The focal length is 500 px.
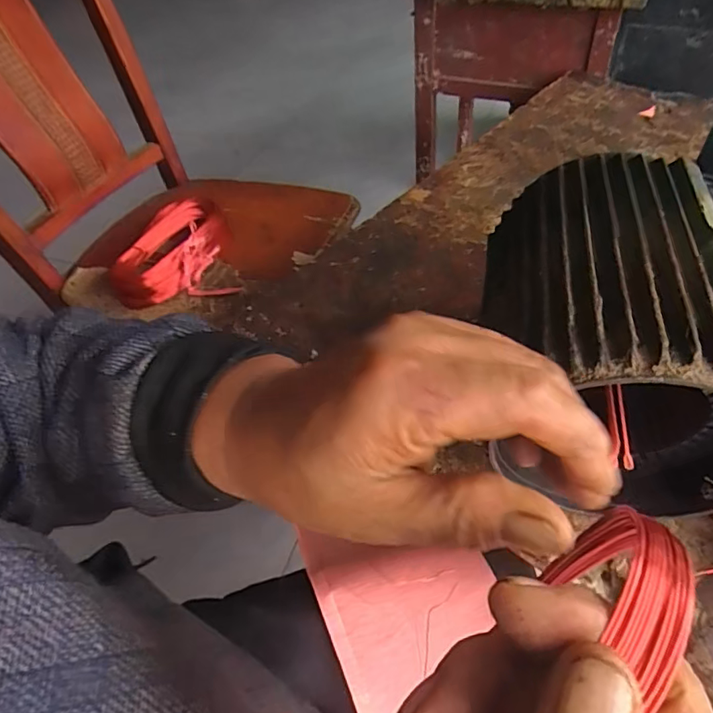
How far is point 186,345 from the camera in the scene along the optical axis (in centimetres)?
26.0

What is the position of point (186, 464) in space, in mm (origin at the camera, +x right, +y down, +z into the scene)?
(-70, 45, 229)

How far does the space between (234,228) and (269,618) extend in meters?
0.70

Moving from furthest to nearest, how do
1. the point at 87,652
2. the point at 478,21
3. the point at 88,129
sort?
the point at 88,129 → the point at 478,21 → the point at 87,652

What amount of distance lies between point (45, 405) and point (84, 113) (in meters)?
0.79

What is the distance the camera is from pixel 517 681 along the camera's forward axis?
13.7 cm

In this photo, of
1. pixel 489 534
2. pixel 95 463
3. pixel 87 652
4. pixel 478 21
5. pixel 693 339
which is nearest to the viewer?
pixel 489 534

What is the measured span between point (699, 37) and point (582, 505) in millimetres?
1300

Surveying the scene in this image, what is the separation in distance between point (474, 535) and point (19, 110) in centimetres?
95.7

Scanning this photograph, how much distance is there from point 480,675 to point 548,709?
2.3cm

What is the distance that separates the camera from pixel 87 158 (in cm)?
90.7

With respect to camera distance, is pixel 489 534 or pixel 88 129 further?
pixel 88 129

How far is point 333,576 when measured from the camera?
490 millimetres

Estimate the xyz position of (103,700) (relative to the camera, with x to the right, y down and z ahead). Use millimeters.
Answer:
(-90, 124, 206)

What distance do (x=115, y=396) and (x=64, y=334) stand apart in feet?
0.34

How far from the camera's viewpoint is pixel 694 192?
0.987 feet

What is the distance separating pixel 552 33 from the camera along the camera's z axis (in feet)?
2.57

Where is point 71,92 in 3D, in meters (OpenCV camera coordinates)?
(-0.465, -0.440, 0.860)

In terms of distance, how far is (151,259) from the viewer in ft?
2.83

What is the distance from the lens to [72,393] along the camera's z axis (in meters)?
0.29

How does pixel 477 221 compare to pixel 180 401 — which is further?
pixel 477 221

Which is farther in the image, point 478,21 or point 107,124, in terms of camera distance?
point 107,124

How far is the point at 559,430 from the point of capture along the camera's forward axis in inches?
6.09
